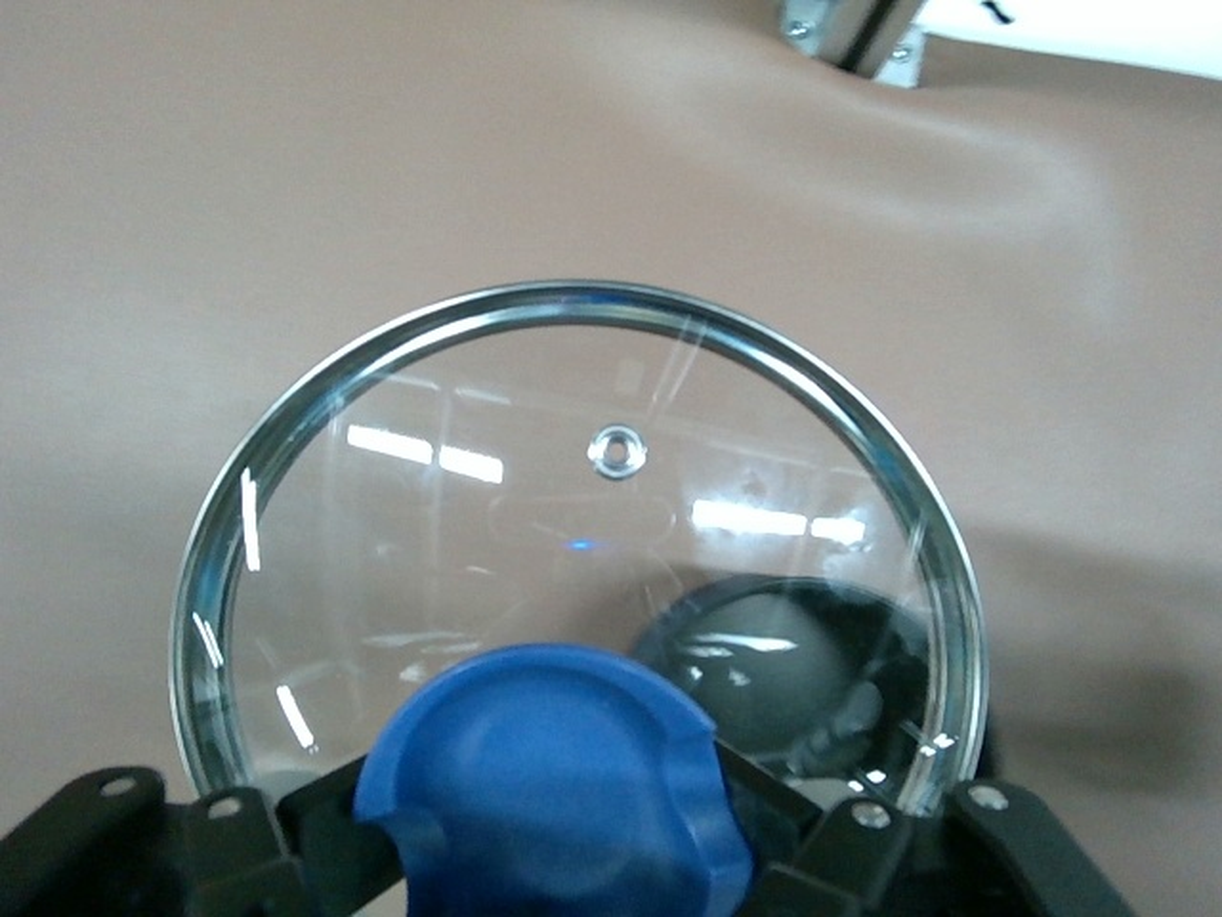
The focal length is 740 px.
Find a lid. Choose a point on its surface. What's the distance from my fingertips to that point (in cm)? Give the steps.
Where the fingertips would meet: pixel (570, 746), depth ≈ 16.4 cm
Lid: pixel (613, 467), depth ≈ 34.2 cm
Forward = object depth - fingertip depth = 34.2 - 16.4 = 17.8 cm
Right of the fingertips ≈ 0.9 cm
Down from the fingertips ≈ -6.2 cm
Distance = √(forward² + right² + down²) = √(17.8² + 0.9² + (-6.2)²) = 18.9 cm
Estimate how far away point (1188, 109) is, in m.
0.420
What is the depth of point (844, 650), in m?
0.298
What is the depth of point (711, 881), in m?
0.090
